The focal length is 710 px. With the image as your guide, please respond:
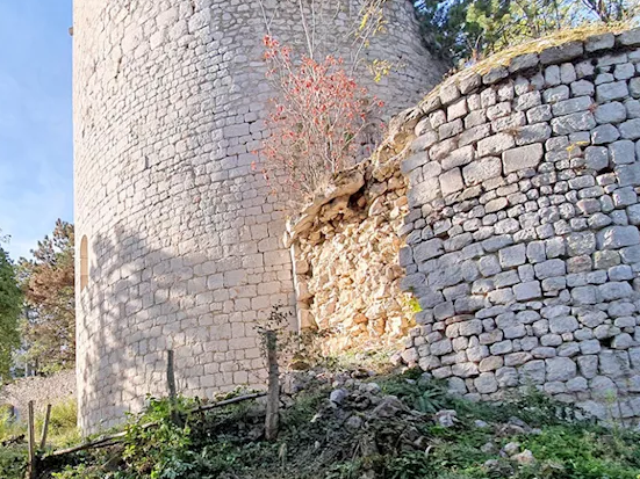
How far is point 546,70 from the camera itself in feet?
23.6

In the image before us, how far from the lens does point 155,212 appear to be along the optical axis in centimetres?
1068

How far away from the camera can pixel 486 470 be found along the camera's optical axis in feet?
16.5

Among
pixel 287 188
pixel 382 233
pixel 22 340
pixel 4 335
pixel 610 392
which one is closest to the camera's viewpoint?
pixel 610 392

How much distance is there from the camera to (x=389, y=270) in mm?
7851

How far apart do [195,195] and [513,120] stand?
4.90 m

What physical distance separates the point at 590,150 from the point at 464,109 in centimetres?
120

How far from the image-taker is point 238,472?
6088 millimetres

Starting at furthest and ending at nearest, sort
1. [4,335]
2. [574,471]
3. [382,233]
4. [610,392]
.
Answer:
[4,335] → [382,233] → [610,392] → [574,471]

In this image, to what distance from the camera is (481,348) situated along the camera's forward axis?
6914 mm

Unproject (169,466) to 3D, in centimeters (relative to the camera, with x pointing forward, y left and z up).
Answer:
(644, 140, -211)

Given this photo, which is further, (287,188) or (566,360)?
(287,188)

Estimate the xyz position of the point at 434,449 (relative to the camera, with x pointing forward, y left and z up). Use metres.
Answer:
(5.47, -0.79, -1.53)

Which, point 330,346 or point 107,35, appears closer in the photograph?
point 330,346

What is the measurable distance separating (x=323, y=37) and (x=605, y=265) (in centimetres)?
648

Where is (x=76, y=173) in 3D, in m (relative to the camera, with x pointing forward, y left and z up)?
(12.67, 4.55, 1.24)

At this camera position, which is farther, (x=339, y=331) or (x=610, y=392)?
(x=339, y=331)

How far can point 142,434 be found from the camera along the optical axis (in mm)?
7088

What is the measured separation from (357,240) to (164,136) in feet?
13.3

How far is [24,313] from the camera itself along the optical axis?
833 inches

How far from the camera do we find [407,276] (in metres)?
7.53

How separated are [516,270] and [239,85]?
5.54 m

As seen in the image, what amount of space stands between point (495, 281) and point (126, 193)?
6367 mm
